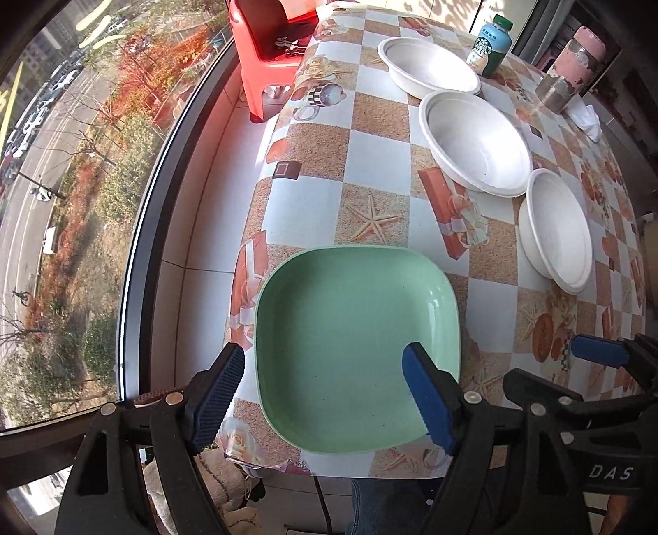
depth to the spot at pixel 502,270	18.5 cm.
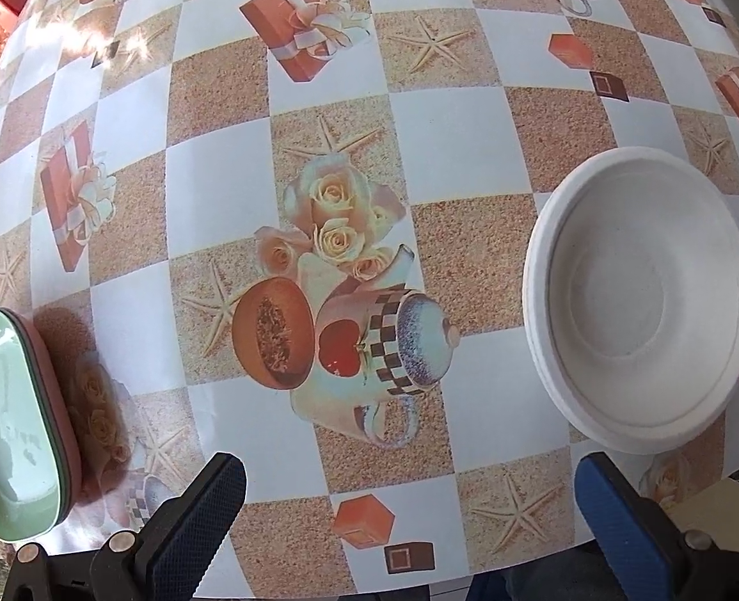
depth to the spot at pixel 231,365	16.9 cm.
